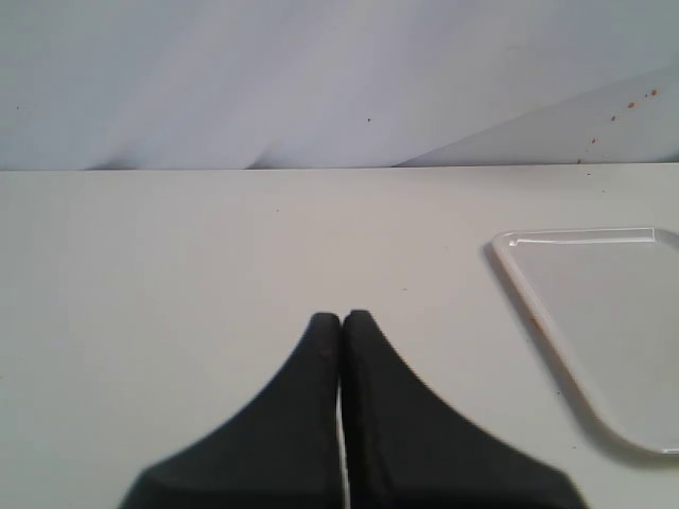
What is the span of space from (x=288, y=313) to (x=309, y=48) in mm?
330

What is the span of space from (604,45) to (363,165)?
1.029ft

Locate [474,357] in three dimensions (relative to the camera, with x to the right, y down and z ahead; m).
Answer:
(0.097, 0.090, 0.373)

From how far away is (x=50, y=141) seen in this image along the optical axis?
25.76 inches

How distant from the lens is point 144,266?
0.486 meters

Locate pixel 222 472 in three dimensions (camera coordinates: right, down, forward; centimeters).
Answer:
(-1.3, 2.8, 6.0)

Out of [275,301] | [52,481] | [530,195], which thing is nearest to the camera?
[52,481]

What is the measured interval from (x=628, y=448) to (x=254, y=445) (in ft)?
1.043

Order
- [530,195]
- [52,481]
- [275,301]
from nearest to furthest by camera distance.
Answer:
[52,481]
[275,301]
[530,195]

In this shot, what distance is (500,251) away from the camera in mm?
489

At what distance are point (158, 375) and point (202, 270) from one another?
5.01 inches

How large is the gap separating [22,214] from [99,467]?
1.247ft

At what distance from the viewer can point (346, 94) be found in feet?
2.080

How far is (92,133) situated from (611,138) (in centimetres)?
65.4

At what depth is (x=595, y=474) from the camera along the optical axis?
0.964 ft

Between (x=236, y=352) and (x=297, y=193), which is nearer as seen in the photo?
(x=236, y=352)

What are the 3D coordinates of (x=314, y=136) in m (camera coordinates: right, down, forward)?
(-0.029, -0.120, 0.662)

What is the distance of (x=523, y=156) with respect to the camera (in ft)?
2.257

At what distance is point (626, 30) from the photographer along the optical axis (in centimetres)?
60.4

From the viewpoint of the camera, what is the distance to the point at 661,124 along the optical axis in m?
0.670

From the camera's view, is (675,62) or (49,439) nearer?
(49,439)

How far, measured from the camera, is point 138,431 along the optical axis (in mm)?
328

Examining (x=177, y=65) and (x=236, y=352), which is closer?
(x=236, y=352)
